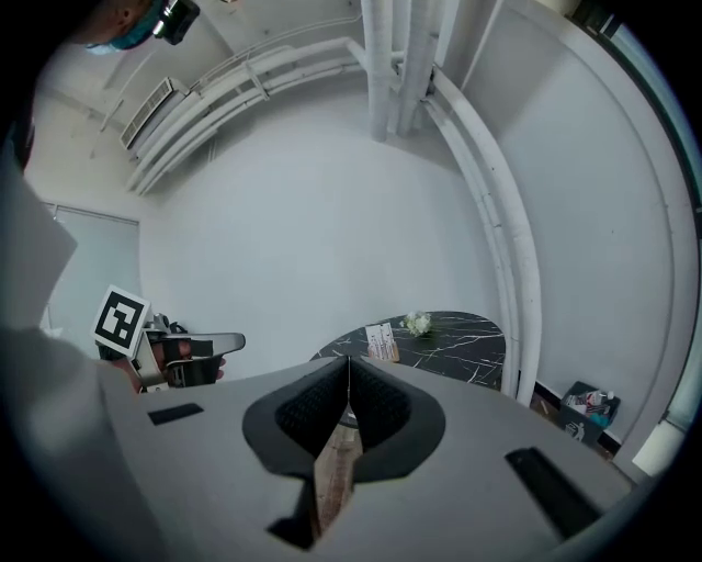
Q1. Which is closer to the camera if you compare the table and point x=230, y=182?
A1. The table.

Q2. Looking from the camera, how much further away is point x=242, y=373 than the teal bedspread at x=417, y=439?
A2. No teal bedspread in view, so I can't say.

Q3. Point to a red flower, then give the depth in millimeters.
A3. The camera can't see the red flower from here.

